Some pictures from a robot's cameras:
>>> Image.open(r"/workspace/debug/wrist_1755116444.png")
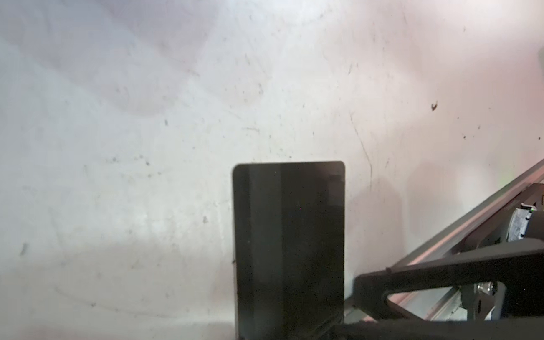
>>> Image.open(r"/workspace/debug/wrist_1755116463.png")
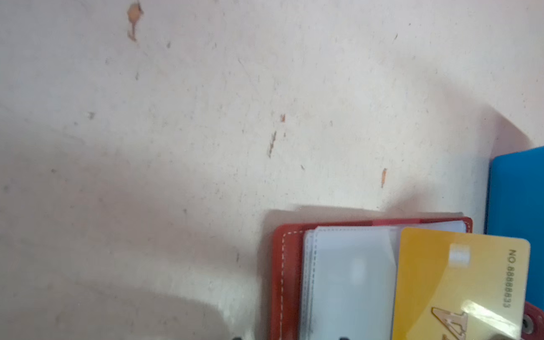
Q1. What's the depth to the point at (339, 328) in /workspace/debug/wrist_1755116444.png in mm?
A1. 92 millimeters

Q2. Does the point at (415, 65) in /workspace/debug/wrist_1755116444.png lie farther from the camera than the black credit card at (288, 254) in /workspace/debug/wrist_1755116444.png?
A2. yes

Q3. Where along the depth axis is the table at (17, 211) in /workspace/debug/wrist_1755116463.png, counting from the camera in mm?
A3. 74 millimeters

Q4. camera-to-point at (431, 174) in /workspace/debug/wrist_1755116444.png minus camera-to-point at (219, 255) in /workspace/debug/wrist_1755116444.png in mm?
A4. 75 millimeters

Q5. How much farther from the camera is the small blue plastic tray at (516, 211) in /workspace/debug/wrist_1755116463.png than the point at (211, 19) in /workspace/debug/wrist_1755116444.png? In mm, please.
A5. 98 millimeters

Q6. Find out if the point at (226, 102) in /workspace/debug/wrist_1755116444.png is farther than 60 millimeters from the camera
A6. yes

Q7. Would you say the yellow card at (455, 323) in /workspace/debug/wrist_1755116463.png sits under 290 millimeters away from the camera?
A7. yes

